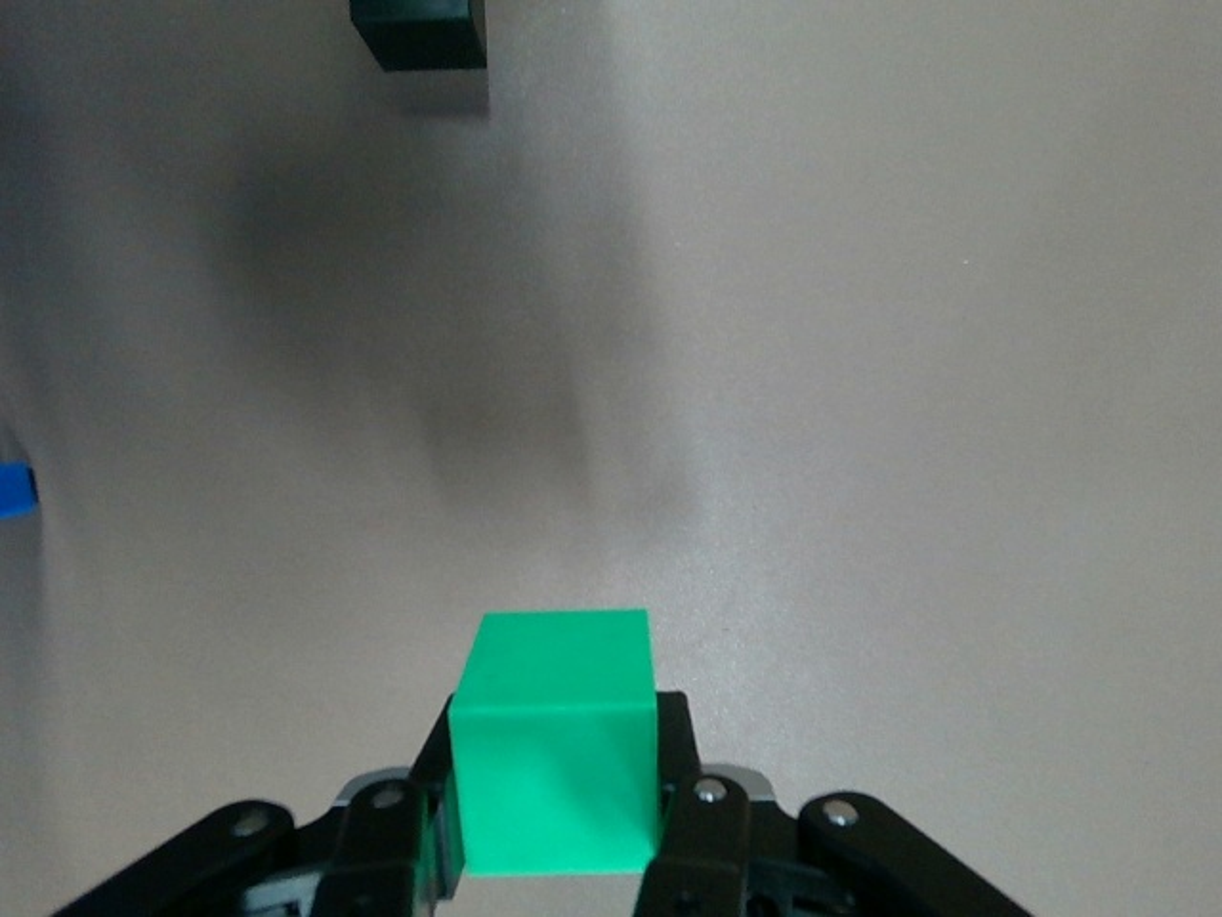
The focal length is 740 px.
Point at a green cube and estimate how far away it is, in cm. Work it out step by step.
Pixel: (558, 767)
Edges: (551, 611), (557, 873)
Apparent size = sqrt((557 - 551)^2 + (873 - 611)^2) = 262 px
Physical size ≈ 4.9 cm
Distance from the camera = focal length * physical size / apparent size = 740 * 4.9 / 262 = 13.8 cm
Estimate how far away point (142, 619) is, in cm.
26.0
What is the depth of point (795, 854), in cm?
10.8
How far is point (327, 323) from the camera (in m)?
0.251
